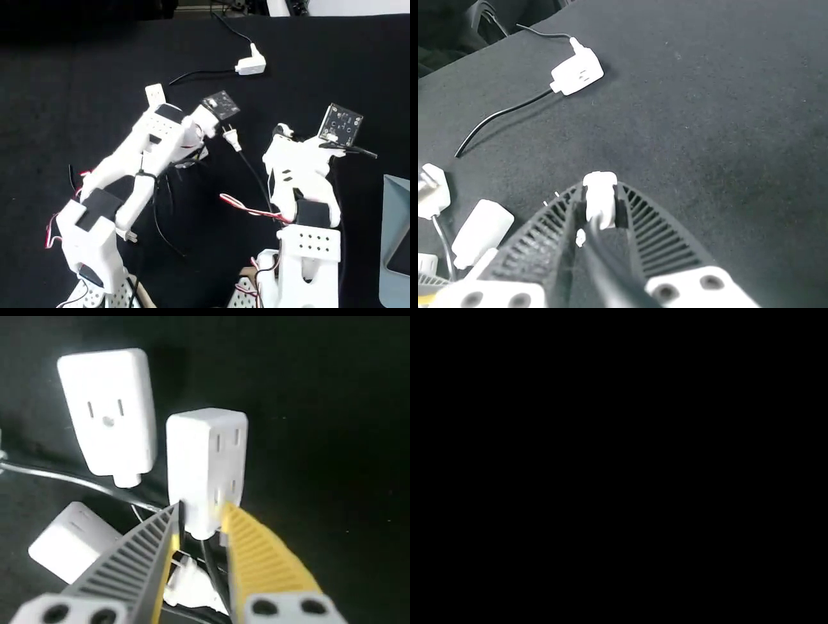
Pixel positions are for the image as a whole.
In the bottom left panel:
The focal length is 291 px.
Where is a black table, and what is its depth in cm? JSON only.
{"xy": [333, 412], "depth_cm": 11.8}
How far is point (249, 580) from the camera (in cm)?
8.4
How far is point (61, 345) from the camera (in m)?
0.116
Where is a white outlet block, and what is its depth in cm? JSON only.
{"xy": [206, 460], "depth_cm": 10.0}
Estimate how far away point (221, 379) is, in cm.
11.6
